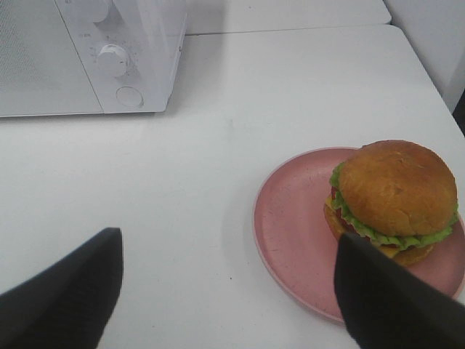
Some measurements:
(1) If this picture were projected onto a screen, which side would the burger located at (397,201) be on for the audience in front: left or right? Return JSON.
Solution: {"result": "right"}
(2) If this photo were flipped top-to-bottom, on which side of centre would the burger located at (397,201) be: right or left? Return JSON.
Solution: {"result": "right"}
